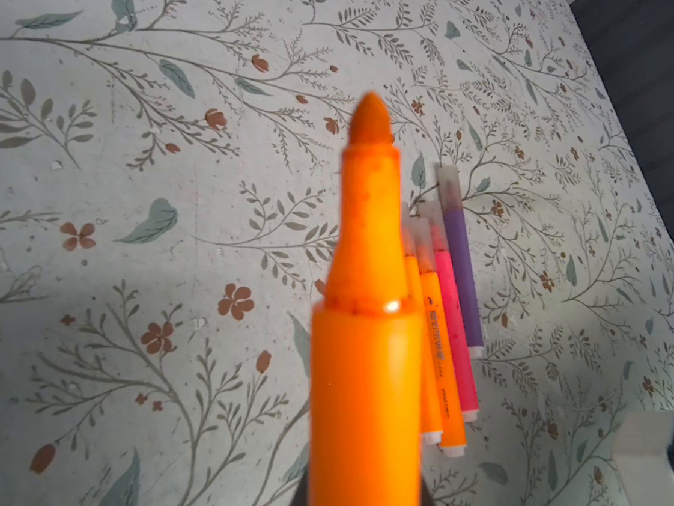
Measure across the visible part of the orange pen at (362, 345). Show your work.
Physical size ≈ 1.4 cm
Edges: (312, 345), (418, 347)
Size in pixels = √((418 - 312)² + (347 - 345)²) = 106 px
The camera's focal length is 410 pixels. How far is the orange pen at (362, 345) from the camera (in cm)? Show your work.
Depth = focal length × physical size / size in pixels = 410 × 1.4 / 106 = 5.4 cm
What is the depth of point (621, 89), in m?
0.69
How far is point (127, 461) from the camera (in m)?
0.15
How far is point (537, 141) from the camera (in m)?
0.44
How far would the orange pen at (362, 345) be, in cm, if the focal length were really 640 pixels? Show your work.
Depth = focal length × physical size / size in pixels = 640 × 1.4 / 106 = 8.5 cm
